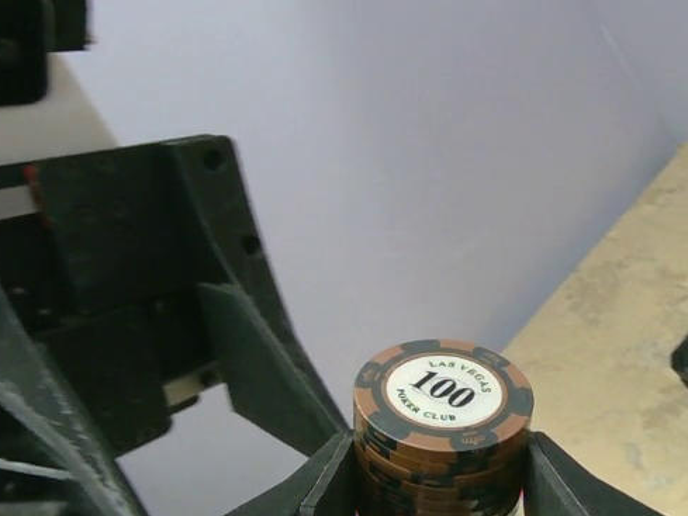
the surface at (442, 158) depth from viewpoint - 0.76 metres
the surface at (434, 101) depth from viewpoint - 0.75 metres
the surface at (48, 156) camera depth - 0.21 metres
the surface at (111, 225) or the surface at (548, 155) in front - the surface at (111, 225)
